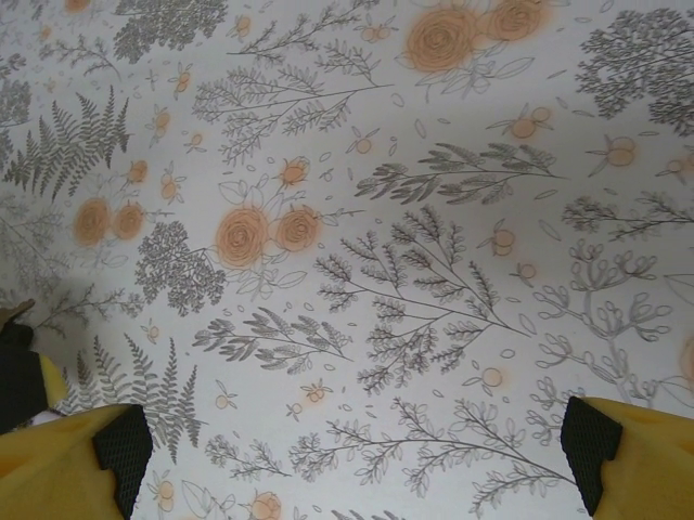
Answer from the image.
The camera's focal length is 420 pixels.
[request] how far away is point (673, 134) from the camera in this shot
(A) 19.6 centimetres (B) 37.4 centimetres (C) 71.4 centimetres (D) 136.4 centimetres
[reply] A
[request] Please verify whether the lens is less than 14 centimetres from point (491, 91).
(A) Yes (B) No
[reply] B
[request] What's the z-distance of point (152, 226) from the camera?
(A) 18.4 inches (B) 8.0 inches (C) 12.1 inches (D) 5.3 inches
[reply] C
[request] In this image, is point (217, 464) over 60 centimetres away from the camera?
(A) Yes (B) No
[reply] B
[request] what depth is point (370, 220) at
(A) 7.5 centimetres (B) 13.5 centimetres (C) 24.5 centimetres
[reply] C
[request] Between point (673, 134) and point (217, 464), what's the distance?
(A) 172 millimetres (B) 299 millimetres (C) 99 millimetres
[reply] B
